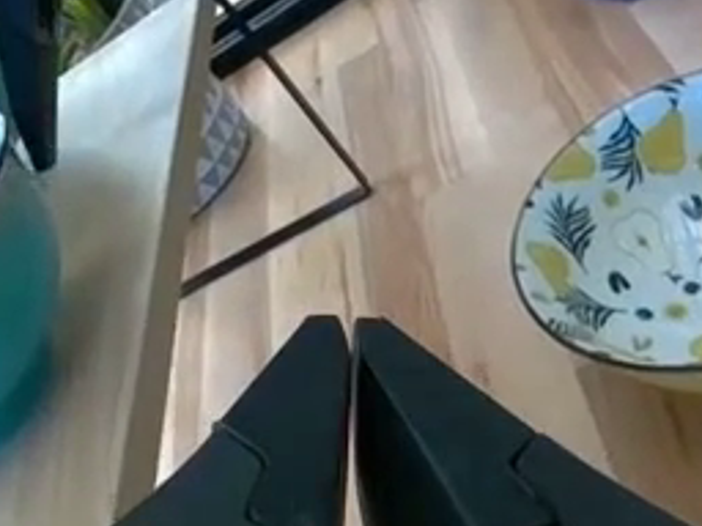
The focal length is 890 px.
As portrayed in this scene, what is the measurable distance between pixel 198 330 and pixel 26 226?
253 millimetres

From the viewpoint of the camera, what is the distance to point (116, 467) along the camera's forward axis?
202 mm

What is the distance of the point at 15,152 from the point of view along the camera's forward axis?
0.244 m

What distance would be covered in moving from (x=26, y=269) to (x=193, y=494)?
187 mm

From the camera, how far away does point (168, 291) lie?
25.2 cm

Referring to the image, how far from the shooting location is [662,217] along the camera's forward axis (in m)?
0.326

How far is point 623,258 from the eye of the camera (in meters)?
0.324

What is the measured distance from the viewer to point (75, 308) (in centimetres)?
26.3

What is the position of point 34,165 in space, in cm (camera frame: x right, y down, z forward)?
(-9.1, -2.8, 24.8)

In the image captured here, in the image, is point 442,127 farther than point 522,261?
Yes

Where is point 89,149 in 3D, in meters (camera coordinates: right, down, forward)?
(-0.103, -0.045, 0.340)

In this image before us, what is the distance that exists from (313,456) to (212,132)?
1.672 feet

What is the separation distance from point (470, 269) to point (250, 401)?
323 mm

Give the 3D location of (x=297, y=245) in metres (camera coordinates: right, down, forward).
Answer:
(-0.030, -0.010, 0.482)

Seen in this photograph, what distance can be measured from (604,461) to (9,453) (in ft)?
0.617

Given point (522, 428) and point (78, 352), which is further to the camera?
point (78, 352)

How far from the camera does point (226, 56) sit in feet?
2.192

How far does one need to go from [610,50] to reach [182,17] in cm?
20.8

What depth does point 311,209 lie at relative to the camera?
0.497 m

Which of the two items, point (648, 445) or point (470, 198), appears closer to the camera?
point (648, 445)

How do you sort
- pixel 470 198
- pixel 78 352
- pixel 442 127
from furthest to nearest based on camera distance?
pixel 442 127 > pixel 470 198 > pixel 78 352

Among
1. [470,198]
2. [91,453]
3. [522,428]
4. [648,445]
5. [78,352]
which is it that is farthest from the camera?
[470,198]

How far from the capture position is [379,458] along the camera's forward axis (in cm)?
8.7
